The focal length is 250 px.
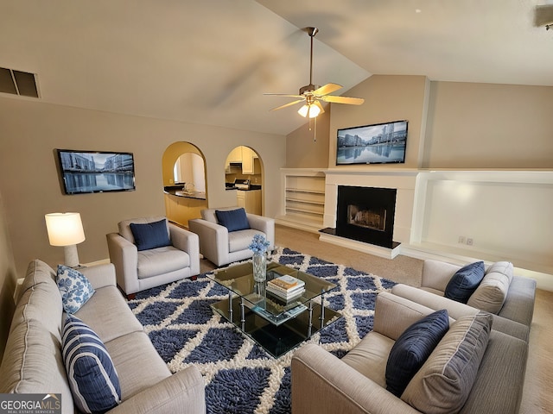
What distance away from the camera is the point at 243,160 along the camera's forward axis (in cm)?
694

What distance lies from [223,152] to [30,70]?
287 cm

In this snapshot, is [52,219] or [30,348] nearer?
[30,348]

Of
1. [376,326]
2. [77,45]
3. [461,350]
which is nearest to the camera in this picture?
[461,350]

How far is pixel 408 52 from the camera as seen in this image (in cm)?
299

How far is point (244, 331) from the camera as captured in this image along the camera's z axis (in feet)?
6.88

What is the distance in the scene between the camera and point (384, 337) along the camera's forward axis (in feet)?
5.21

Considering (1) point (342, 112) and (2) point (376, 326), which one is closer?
(2) point (376, 326)

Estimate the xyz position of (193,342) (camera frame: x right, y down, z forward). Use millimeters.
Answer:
(-683, 1126, 2051)

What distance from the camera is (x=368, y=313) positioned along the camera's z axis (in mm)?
2438

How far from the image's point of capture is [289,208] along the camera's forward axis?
255 inches

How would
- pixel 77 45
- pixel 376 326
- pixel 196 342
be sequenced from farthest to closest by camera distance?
1. pixel 77 45
2. pixel 196 342
3. pixel 376 326

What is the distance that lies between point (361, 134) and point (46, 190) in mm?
4856

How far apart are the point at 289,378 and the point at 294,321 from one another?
547 mm

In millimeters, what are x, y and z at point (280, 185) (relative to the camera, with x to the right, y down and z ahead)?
(100, -567, 6371)

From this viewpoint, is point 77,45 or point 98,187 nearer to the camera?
point 77,45

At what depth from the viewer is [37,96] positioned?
301 centimetres

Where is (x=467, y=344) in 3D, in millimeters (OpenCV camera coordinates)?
(771, 555, 999)

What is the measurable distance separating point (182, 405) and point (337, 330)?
150cm

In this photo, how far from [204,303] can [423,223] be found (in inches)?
143

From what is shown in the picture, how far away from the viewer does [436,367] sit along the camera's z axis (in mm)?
883

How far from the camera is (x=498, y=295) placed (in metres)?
1.54

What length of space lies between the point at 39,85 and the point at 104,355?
3.39 m
